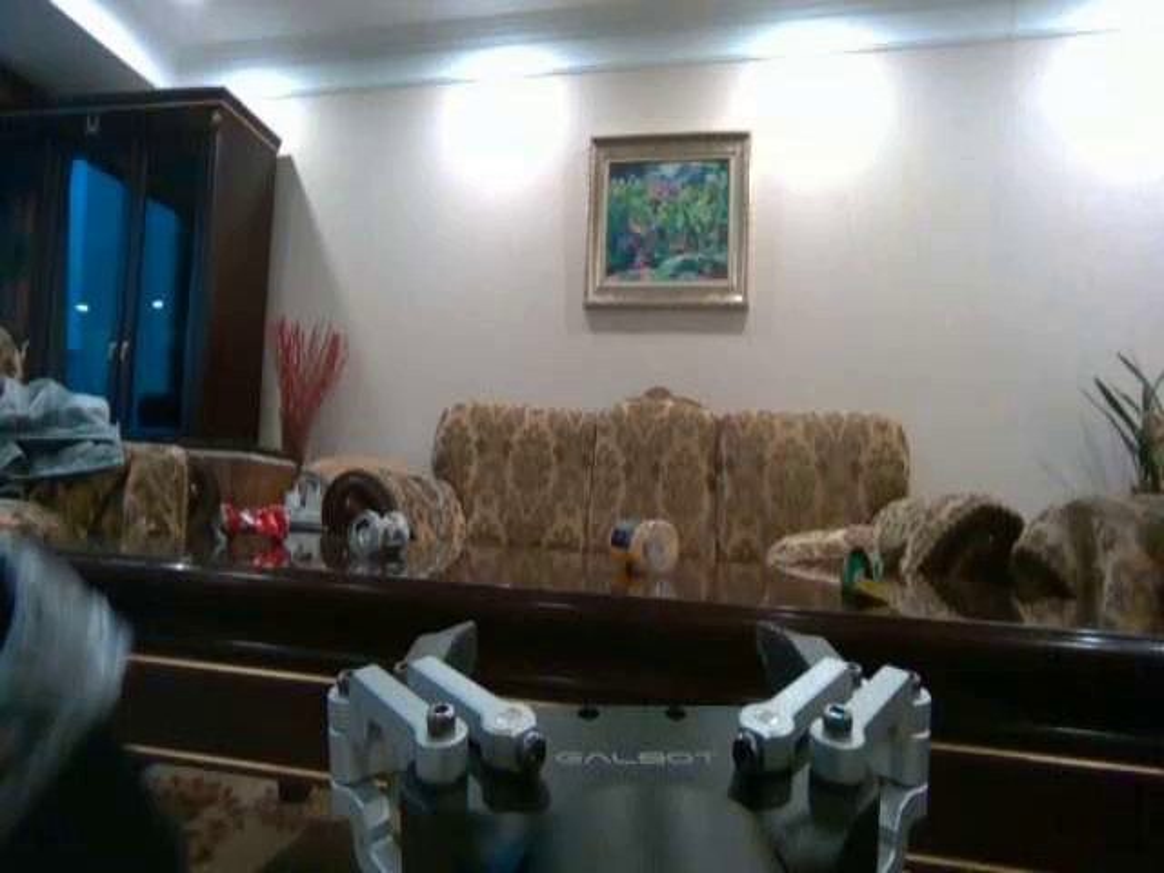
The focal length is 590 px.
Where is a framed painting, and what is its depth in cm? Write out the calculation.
Pixel: (668, 195)
Edge pixels: (590, 220), (748, 220)
Size in pixels = 748 − 590 = 158 px
Actual size ≈ 75.0 cm
Depth = focal length × actual size ÷ size in pixels = 590 × 75.0 ÷ 158 = 280.1 cm
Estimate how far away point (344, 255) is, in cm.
310.9
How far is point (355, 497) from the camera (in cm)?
201.5
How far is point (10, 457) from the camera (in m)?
1.42
